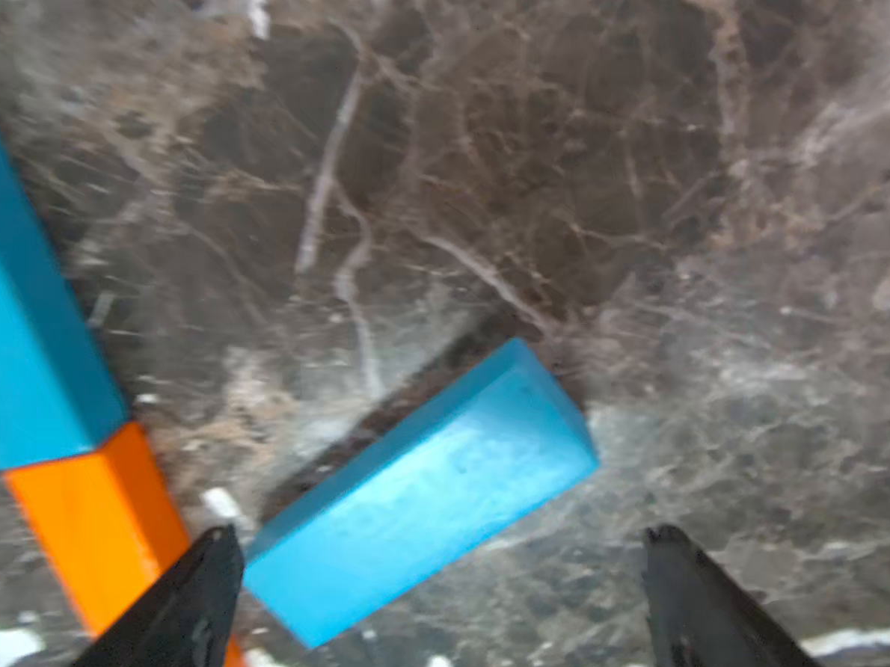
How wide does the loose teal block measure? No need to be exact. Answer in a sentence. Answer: My estimate is 3 cm.
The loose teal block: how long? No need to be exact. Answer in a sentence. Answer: It comes to about 9 cm.
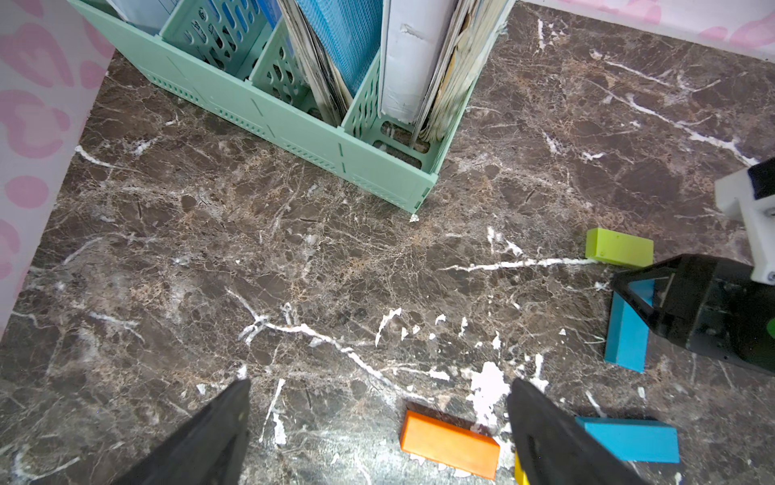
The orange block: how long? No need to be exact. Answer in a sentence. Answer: It comes to about 9 cm.
